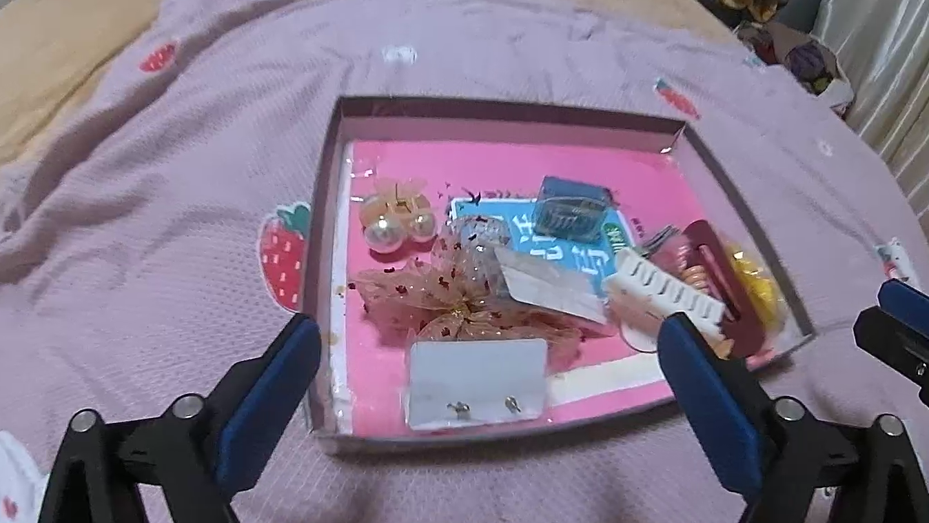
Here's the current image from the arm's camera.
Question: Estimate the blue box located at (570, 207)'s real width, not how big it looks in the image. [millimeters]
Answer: 47 millimeters wide.

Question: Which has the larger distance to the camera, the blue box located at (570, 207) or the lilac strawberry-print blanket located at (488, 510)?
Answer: The blue box is deeper.

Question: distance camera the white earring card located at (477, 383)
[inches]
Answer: I'd say 6.7 inches.

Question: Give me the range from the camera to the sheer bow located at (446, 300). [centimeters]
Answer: 20.0 centimeters, roughly.

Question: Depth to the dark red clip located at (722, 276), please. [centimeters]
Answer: Looks like 24.8 centimeters.

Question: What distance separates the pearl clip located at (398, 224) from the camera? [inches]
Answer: Estimated at 9.2 inches.

